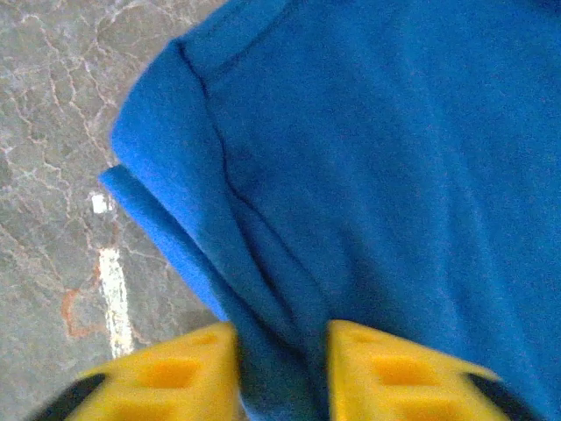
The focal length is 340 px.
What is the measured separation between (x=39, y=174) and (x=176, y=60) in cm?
5.4

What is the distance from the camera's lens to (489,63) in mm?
110

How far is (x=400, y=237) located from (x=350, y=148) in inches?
1.16

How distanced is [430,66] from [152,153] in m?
0.088

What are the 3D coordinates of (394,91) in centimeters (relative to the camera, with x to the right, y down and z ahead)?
(3.3, -3.5, 10.4)

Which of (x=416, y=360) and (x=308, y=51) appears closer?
(x=416, y=360)

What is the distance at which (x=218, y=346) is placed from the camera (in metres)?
0.074

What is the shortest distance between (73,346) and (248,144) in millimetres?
77

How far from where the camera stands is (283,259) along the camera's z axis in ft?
0.313

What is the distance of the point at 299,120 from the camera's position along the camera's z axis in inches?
4.07

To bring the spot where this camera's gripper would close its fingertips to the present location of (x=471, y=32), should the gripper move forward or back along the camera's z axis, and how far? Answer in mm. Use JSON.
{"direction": "forward", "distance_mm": 19}

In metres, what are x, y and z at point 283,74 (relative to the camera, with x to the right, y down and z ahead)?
(0.000, -0.041, 0.107)

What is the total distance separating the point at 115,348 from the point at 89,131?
0.066 meters

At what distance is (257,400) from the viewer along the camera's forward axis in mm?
88

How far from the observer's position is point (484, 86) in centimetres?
10.8

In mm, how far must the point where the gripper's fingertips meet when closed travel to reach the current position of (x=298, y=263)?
20

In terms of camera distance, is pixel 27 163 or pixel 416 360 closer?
pixel 416 360

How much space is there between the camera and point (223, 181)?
0.319 feet

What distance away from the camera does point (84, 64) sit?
0.109 m

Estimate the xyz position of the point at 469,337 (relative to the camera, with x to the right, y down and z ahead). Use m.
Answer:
(0.052, 0.036, 0.095)

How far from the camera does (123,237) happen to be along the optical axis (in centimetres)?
10.2

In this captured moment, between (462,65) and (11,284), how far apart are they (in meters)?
0.153

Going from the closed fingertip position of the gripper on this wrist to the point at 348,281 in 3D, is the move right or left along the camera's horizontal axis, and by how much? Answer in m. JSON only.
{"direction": "right", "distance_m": 0.018}

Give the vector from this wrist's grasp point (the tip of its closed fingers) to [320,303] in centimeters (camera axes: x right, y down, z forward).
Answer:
(1.0, -0.9, 0.0)
